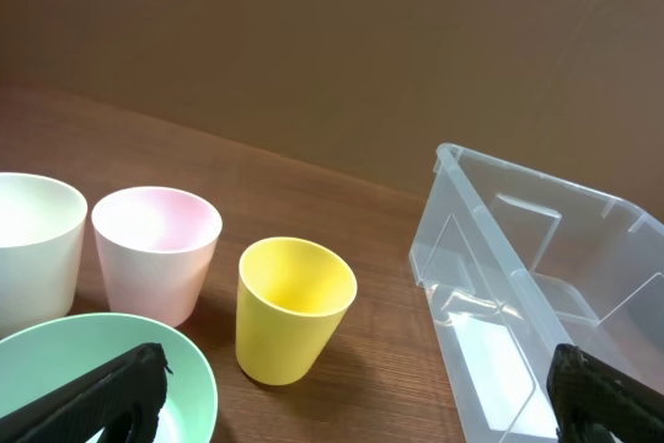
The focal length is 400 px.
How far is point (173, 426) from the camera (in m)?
0.23
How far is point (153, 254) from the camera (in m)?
0.23
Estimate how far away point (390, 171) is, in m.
0.63
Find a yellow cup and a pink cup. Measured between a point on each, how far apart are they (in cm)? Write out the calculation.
Yellow cup: pixel (298, 281), depth ≈ 30.0 cm
Pink cup: pixel (158, 225), depth ≈ 29.5 cm
Offset in the image plane ≈ 11.1 cm
Depth offset = 30.0 - 29.5 = 0.5 cm
Total distance = √(offset in the image plane² + depth offset²) = √(11.1² + 0.5²) = 11.1 cm
